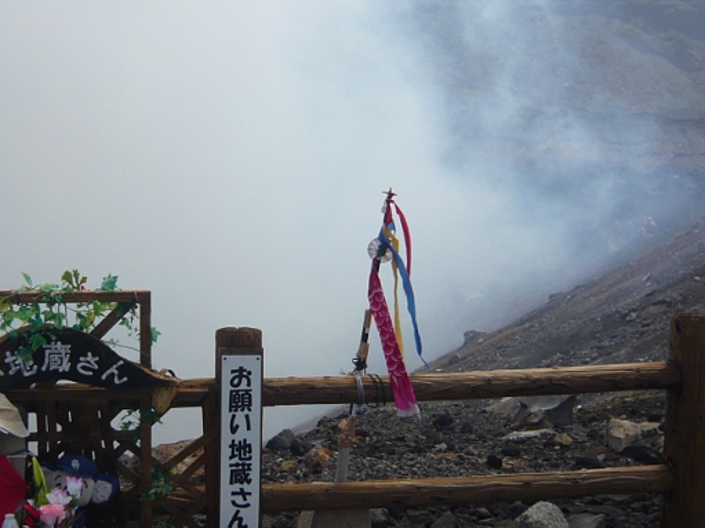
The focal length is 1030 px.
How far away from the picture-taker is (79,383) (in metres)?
3.91

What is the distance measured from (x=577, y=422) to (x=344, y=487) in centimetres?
497

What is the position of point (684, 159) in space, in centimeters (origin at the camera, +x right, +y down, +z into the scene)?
(1137, -362, 3699)

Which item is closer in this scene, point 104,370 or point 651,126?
point 104,370

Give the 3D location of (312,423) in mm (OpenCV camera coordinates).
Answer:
(-494, 1940, 12469)

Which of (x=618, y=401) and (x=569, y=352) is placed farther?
(x=569, y=352)

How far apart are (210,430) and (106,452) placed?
0.41 metres

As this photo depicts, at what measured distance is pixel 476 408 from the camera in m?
10.4

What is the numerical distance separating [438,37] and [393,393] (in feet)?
159

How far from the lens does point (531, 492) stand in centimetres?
447

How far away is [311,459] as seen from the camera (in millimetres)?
6930

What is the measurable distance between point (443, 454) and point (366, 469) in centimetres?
68

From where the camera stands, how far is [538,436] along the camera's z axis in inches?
294

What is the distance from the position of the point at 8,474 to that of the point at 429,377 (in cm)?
173

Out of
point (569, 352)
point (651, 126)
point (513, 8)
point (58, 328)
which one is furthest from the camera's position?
point (513, 8)

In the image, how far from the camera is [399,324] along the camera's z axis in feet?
14.4

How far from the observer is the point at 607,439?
721 cm

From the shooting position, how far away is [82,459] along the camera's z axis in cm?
383

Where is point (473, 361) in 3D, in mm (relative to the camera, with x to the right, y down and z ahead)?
(1809, 1482, 15858)

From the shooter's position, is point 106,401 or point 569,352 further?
point 569,352

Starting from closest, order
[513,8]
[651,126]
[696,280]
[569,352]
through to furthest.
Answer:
[569,352]
[696,280]
[651,126]
[513,8]

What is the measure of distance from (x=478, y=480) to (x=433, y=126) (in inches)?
1317

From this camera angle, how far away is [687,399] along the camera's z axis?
4.50m
